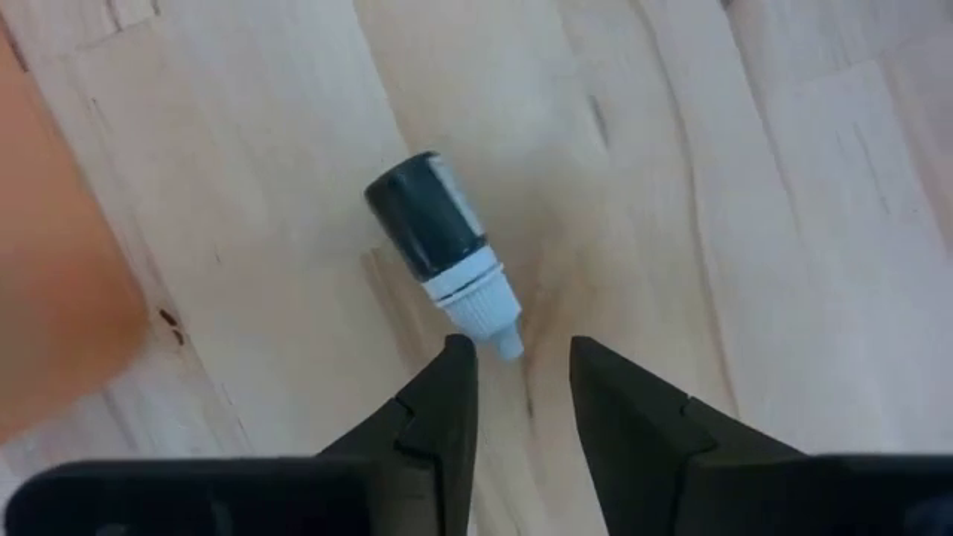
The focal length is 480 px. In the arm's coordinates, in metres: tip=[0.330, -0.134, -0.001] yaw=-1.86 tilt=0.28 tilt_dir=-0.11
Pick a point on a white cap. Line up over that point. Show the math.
White cap: at (480, 298)
Going straight down, the gripper lands at: (524, 348)
Offset right in the image ≈ -0.009 m
Offset up in the image ≈ 0.014 m
Image right, in the arm's axes = (cos(yaw), sin(yaw)) = (cos(-1.86), sin(-1.86)) = (-0.285, -0.958)
Image up, in the arm's axes = (-sin(yaw), cos(yaw)) = (0.958, -0.285)
Move = offset right · image right + offset up · image up = -0.009 · (-0.285, -0.958) + 0.014 · (0.958, -0.285) = (0.016, 0.005) m
Target = tip + move = (0.330, -0.134) + (0.016, 0.005) = (0.346, -0.129) m
Distance to move = √(0.016² + 0.005²) = 0.017 m
Already lined up (within 0.02 m)? 0.017 < 0.02, so yes
